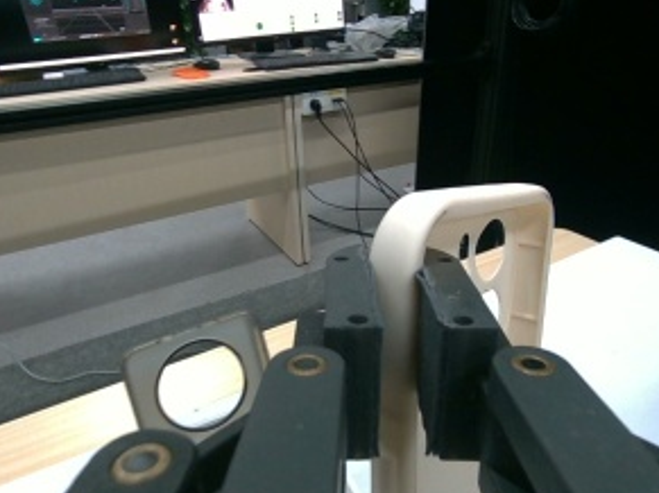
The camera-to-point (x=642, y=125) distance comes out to 4 ft.
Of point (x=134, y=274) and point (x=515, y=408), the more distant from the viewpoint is point (x=134, y=274).
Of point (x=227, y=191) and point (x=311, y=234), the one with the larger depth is point (x=311, y=234).
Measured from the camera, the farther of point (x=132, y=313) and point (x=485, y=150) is point (x=132, y=313).
